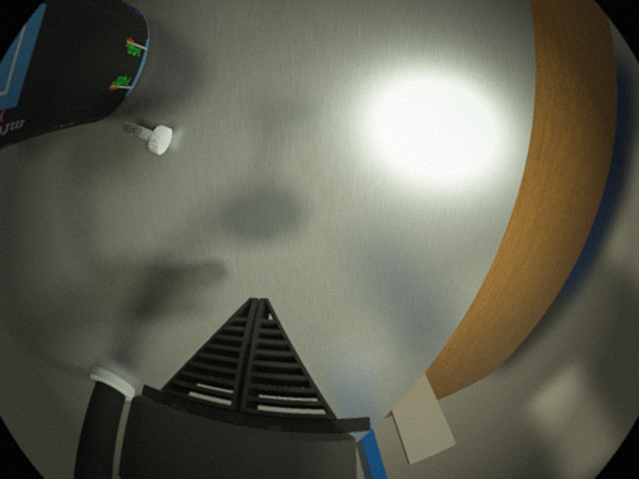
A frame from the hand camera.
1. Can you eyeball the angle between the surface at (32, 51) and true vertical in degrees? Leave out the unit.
0
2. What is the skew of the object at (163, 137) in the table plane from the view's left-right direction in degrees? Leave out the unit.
30
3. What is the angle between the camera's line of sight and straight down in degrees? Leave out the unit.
32
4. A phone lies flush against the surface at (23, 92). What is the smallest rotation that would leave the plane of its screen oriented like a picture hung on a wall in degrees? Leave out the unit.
0
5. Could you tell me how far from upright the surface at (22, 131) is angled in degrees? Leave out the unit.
0
